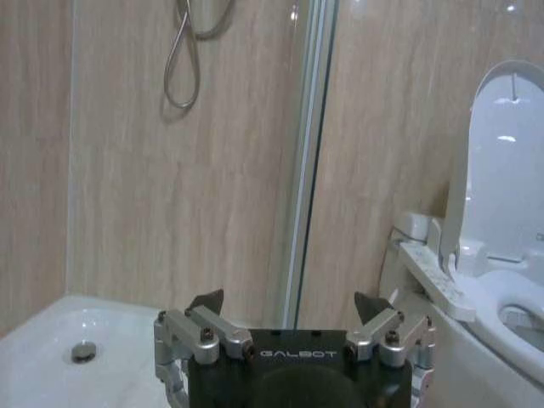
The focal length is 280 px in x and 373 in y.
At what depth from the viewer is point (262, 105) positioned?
1.02m

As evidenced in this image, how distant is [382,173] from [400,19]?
0.43 m

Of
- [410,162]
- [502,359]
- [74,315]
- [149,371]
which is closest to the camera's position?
[502,359]

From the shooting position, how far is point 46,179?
88.9 cm

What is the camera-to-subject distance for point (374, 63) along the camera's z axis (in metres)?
1.04

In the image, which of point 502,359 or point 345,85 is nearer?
point 502,359

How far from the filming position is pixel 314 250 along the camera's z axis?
107.8 cm

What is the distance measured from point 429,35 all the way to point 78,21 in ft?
4.15

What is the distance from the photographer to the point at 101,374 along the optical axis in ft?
2.66

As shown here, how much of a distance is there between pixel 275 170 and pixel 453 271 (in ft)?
2.01

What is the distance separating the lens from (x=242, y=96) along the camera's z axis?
3.318ft

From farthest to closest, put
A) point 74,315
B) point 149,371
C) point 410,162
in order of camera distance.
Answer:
1. point 410,162
2. point 74,315
3. point 149,371

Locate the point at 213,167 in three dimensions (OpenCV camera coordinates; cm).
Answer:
(-23.6, -10.6, 102.3)

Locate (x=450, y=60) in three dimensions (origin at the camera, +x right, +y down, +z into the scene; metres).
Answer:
(0.657, -0.413, 1.057)

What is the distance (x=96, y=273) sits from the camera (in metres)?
1.02

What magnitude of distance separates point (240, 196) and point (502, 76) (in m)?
0.89

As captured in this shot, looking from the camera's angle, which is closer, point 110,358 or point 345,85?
point 110,358

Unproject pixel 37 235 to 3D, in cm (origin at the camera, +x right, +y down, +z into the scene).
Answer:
(-76.5, 7.2, 87.5)

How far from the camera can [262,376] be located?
127 millimetres

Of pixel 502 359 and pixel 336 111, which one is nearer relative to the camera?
pixel 502 359

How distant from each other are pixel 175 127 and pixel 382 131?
0.77 meters

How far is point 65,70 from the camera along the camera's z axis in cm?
93.7

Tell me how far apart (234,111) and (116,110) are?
417 millimetres
